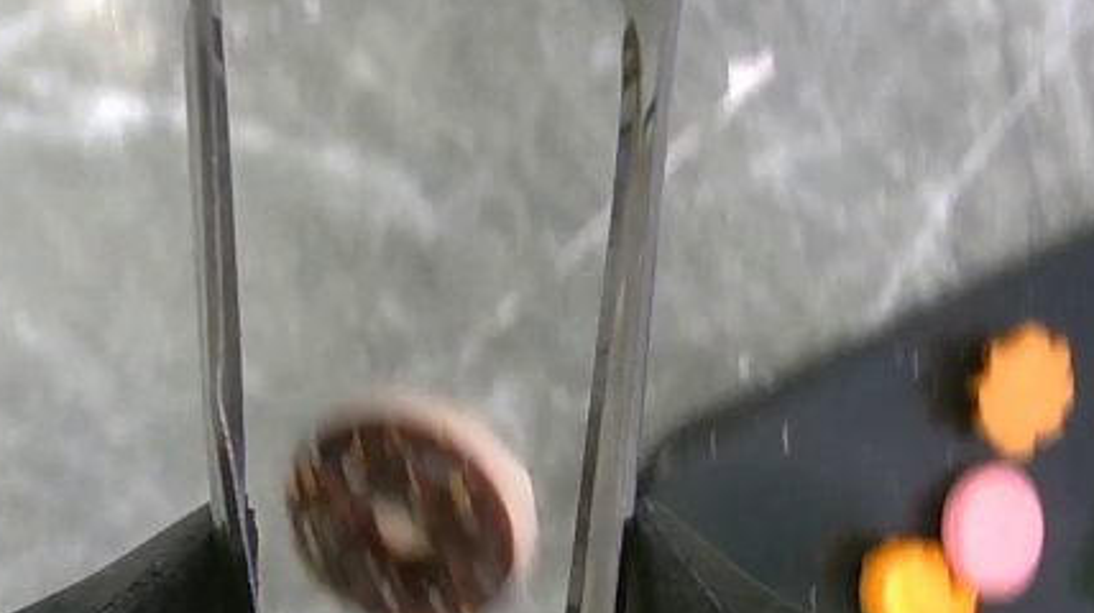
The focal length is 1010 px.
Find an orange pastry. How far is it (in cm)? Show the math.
Location: (1023, 386)
Endpoints: (998, 450), (1050, 330)
Apparent size = sqrt((1050 - 998)**2 + (450 - 330)**2) = 131 px
Actual size ~ 4.5 cm
Depth = focal length * actual size / apparent size = 1010 * 4.5 / 131 = 34.7 cm
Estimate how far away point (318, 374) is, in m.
0.287
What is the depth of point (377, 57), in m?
0.278
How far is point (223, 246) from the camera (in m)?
0.274
